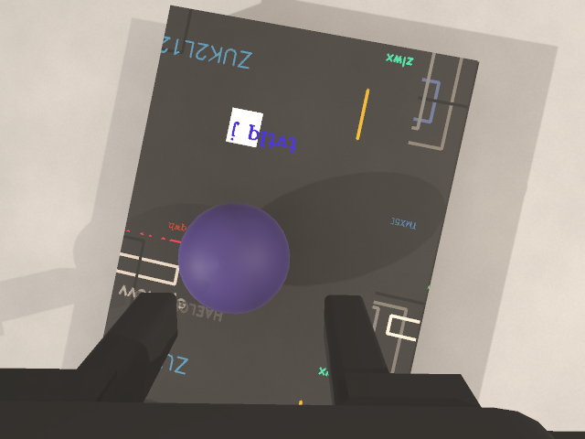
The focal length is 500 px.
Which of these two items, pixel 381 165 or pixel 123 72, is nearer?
pixel 381 165

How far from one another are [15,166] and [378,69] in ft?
0.55

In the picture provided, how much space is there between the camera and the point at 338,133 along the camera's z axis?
0.20 m

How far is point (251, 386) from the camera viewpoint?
0.20m

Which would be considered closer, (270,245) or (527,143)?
(270,245)

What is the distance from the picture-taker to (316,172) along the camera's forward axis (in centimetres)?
19.7

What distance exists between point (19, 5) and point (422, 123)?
0.19 m

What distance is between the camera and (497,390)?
21.1 cm

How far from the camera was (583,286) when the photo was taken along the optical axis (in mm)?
208

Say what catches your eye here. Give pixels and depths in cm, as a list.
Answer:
- book (312, 166): 19.7 cm
- ball (234, 258): 16.0 cm

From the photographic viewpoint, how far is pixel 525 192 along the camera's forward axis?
0.688 ft

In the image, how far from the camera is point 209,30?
0.20m

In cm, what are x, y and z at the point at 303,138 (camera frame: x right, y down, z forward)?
(0.4, -3.2, 19.7)

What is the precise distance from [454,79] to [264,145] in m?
0.08

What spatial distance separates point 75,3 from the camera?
0.23 meters

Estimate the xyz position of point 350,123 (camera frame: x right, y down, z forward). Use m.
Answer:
(0.023, -0.038, 0.195)

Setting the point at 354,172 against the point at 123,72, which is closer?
the point at 354,172

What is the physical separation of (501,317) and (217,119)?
145mm
